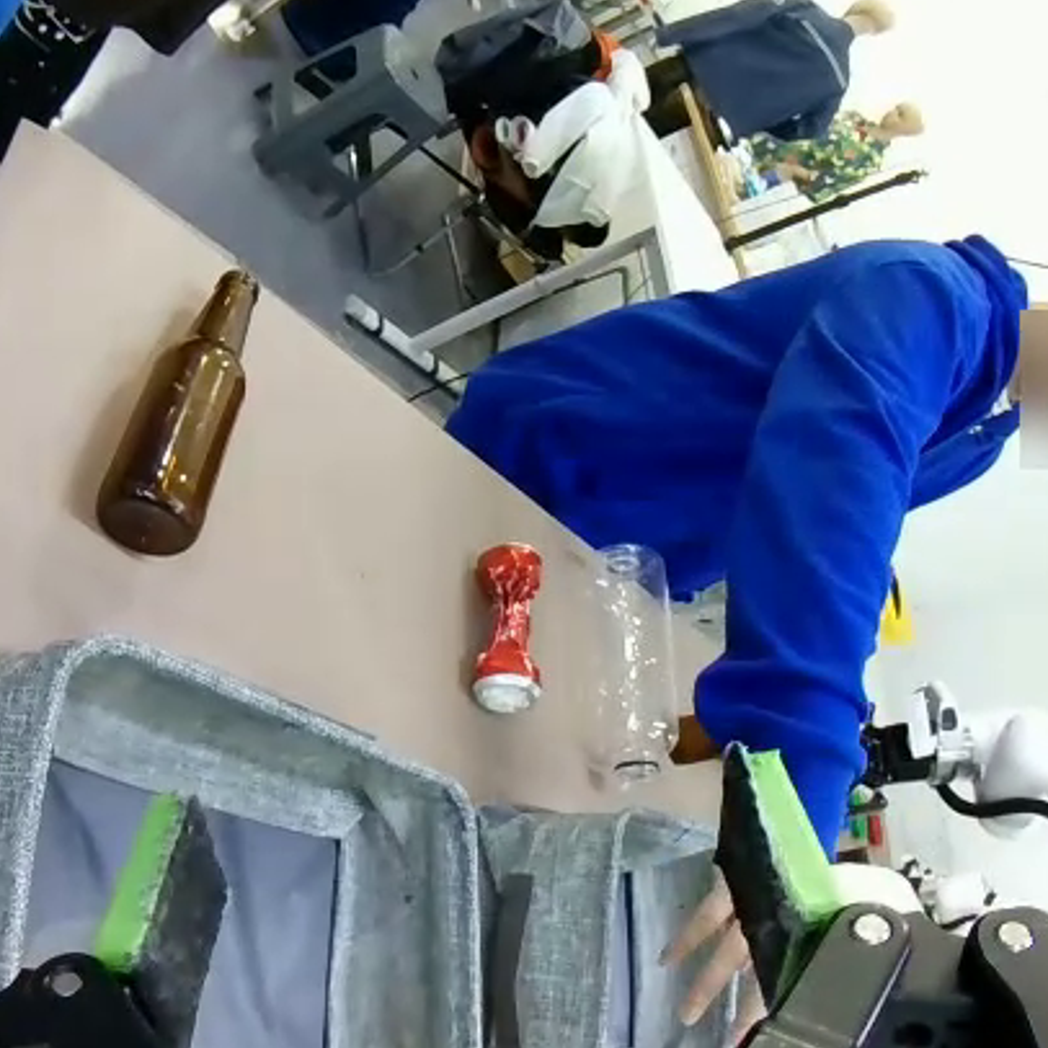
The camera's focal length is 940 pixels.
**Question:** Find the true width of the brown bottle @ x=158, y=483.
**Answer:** Approximately 50 millimetres.

